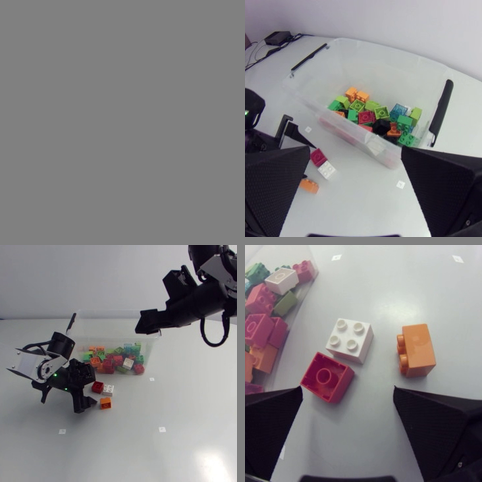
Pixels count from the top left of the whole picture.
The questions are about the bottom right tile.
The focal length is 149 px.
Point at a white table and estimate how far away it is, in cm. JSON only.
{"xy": [459, 323], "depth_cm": 11.6}
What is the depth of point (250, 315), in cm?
10.9
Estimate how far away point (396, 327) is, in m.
0.135
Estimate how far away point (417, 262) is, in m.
0.159
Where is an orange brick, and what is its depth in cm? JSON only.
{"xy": [416, 349], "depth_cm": 9.2}
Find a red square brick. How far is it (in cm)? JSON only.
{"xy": [327, 377], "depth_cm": 12.3}
